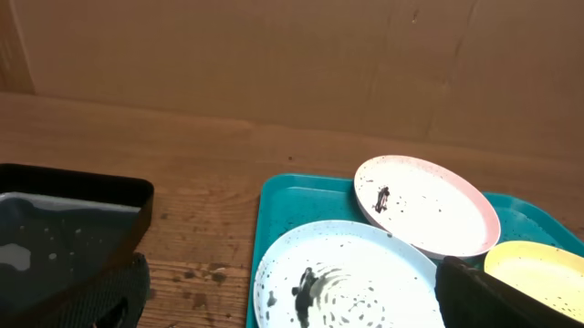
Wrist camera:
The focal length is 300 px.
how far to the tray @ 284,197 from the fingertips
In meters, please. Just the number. 0.301
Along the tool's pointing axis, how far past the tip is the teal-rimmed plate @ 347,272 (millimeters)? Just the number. 151
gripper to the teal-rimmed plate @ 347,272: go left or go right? right
